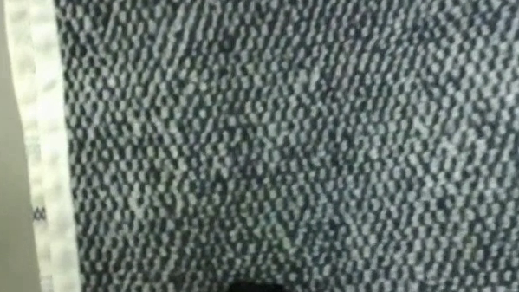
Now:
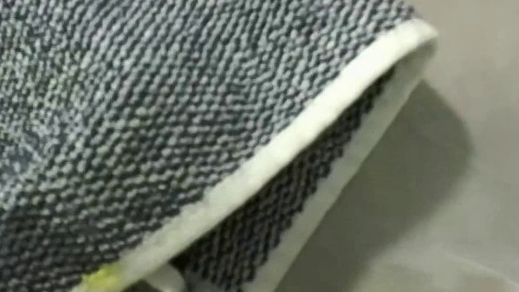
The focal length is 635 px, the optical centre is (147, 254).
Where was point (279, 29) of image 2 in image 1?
out of view
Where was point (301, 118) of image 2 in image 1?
out of view
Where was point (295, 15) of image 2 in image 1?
out of view
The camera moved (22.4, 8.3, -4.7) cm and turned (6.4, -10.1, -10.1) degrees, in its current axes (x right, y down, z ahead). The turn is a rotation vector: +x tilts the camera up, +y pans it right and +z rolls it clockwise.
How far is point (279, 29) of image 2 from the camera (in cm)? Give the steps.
Same point in image 1: out of view, so can't triangulate
Depth by eye ≈ 18.3 cm
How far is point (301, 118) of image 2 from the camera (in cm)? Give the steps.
Same point in image 1: out of view, so can't triangulate
Depth by eye ≈ 17.2 cm
